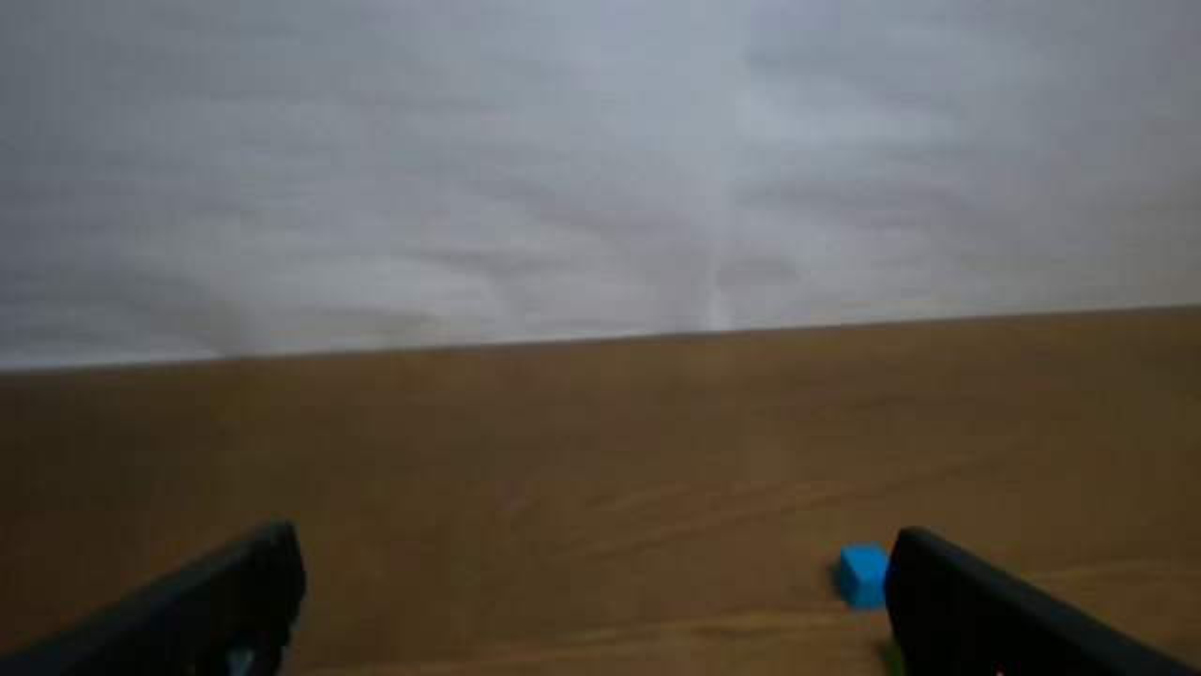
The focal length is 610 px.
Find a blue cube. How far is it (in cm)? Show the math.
Position in the image: (860, 571)
Edge pixels: (861, 545), (861, 609)
Apparent span = 609 - 545 = 64 px
Real span ~ 3.9 cm
Distance = focal length * real span / apparent span = 610 * 3.9 / 64 = 37.2 cm
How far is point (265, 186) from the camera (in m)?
0.592
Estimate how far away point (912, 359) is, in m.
0.687
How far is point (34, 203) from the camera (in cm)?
56.7
